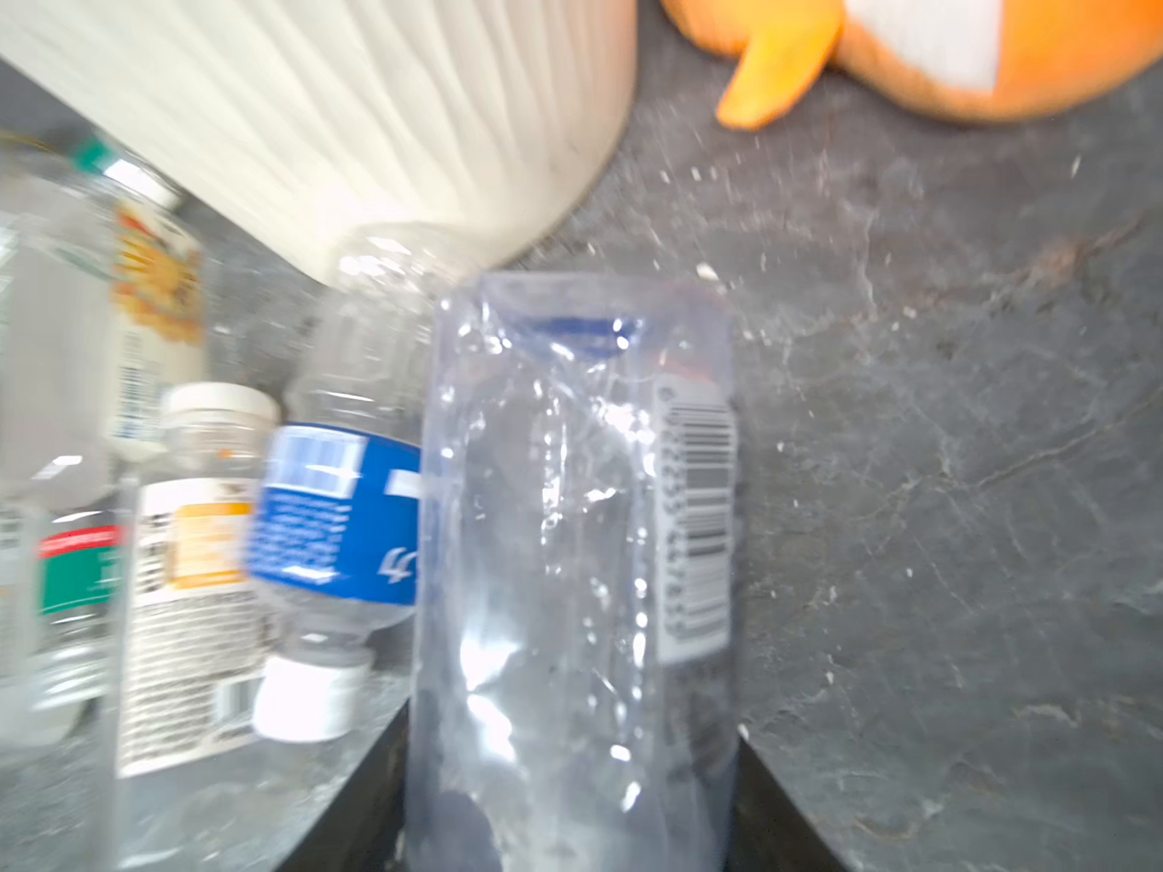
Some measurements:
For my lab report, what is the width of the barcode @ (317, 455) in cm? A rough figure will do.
Approx. 2 centimeters.

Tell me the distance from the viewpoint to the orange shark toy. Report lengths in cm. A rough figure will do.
Approx. 15 centimeters.

